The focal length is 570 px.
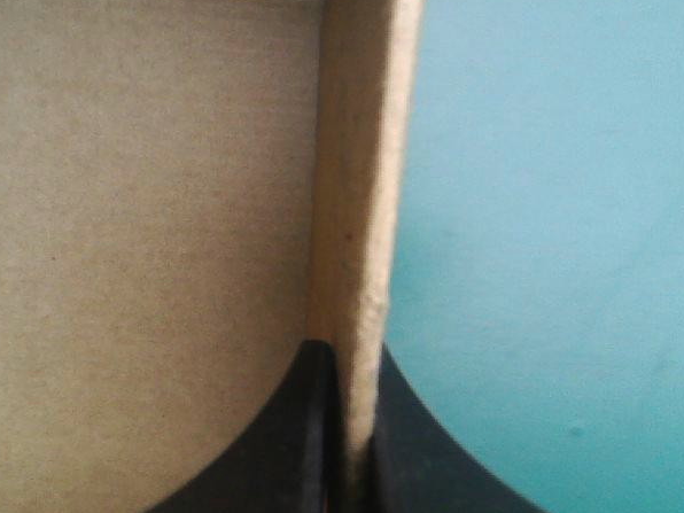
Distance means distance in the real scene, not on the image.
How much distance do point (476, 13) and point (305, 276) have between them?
0.10 meters

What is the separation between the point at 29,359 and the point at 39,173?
6.2 cm

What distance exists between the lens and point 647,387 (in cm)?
20.6

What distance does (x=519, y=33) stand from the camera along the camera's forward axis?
18.0 cm

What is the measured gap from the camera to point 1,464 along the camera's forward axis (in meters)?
0.20

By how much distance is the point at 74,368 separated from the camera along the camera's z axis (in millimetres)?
191

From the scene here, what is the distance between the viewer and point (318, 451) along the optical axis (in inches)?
3.14

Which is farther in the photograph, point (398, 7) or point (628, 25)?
point (628, 25)

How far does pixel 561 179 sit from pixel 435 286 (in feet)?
0.18

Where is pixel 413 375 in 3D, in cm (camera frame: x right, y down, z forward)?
(2.5, 4.2, 20.2)

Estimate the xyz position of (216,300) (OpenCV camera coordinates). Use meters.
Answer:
(-0.041, 0.014, 0.186)

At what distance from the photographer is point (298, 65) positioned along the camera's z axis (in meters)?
0.17

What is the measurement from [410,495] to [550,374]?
15.1 cm

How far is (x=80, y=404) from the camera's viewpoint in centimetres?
19.4

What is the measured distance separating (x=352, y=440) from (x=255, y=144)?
10.7 cm

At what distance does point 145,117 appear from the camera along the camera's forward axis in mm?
171

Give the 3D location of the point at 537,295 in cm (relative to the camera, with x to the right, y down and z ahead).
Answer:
(6.8, 1.3, 19.8)

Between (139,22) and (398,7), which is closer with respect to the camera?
(398,7)

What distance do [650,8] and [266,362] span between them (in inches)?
6.65

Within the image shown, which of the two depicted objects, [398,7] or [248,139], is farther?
[248,139]

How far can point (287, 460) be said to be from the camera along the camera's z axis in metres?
0.08
